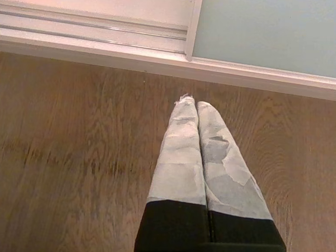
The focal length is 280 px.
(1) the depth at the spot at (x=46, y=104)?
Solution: 74.0 cm
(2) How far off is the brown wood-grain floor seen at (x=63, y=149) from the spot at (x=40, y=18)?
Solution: 35.4 cm
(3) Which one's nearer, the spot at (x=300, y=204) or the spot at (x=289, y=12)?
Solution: The spot at (x=289, y=12)
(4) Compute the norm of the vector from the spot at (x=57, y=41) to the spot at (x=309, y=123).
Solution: 70.6 cm
